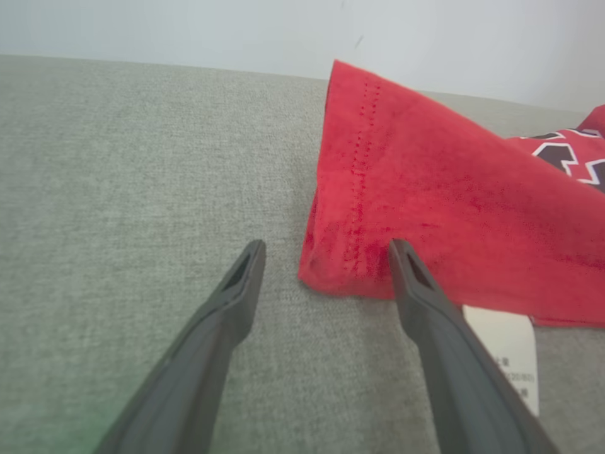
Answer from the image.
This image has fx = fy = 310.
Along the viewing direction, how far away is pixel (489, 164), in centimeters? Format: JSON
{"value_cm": 11.3}
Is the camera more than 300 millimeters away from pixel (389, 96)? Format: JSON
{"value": false}
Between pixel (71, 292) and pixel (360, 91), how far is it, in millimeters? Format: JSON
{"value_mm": 120}
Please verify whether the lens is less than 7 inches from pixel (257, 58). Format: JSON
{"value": false}
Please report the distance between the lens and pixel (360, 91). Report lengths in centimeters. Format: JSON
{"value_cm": 11.9}
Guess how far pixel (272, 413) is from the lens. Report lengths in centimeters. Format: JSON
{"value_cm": 8.0}
